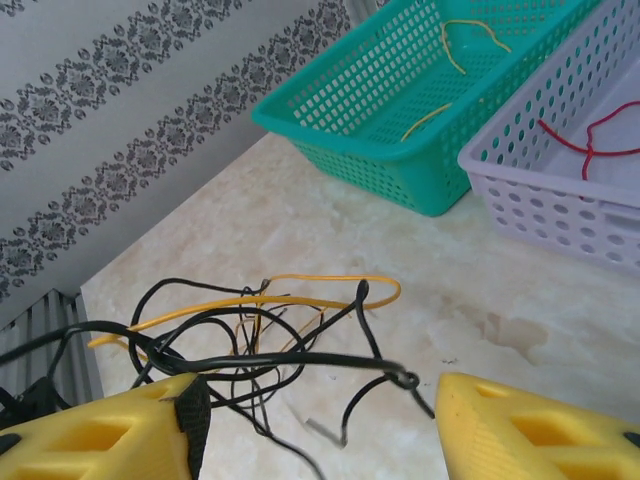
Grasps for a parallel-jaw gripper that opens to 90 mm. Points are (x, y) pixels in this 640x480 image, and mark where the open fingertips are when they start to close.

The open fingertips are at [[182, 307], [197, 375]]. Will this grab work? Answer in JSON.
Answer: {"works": false, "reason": "finger_hits_object"}

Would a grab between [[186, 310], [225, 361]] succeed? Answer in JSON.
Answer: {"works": false, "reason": "finger_hits_object"}

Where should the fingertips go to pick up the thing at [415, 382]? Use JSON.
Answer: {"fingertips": [[227, 417], [251, 336]]}

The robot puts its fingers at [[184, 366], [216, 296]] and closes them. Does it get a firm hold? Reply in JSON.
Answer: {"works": true}

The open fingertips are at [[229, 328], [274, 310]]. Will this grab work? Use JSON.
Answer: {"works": false, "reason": "too_narrow"}

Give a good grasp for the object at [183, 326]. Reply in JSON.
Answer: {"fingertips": [[249, 333], [257, 305]]}

